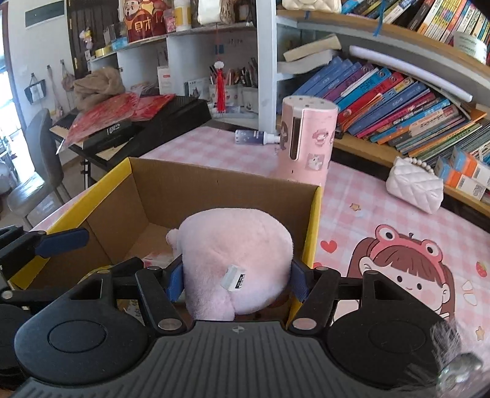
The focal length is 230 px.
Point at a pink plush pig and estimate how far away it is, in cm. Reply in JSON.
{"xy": [236, 260], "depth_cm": 10.7}
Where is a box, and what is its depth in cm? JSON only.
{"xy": [171, 196], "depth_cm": 28.1}
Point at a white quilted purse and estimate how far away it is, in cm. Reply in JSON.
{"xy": [415, 185], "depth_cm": 32.0}
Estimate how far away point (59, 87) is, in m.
1.561
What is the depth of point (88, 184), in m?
1.168
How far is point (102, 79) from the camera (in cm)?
82.8
